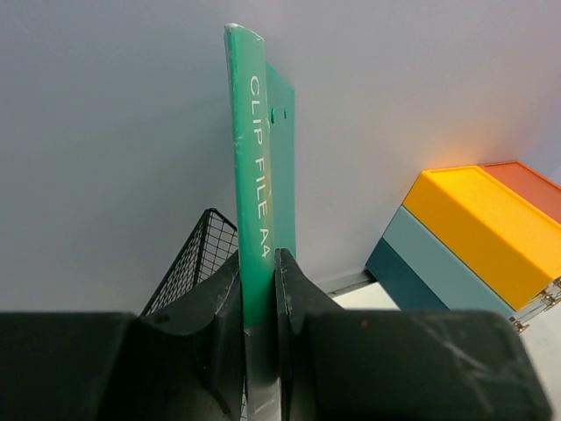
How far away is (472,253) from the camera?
0.49 m

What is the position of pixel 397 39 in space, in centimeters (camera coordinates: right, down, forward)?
(11.7, -17.1, 32.9)

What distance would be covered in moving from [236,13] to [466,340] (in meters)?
0.26

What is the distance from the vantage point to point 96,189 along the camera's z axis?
0.28 meters

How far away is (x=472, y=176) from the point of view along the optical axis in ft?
1.91

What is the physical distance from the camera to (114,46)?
219 mm

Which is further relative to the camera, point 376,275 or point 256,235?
point 376,275

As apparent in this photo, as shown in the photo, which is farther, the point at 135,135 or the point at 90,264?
the point at 90,264

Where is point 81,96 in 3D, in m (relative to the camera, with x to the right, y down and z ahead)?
(-0.132, -0.081, 0.229)

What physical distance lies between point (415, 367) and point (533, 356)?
793 millimetres

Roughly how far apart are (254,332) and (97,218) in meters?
0.25

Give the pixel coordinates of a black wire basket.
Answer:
[195, 264]

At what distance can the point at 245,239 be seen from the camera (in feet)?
0.34

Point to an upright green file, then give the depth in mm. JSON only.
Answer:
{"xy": [255, 158], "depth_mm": 101}

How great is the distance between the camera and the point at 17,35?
0.631 feet

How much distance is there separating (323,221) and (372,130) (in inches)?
5.88

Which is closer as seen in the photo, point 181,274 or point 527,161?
point 181,274

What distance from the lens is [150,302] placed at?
14.40 inches

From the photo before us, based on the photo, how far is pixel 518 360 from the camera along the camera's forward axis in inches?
1.24
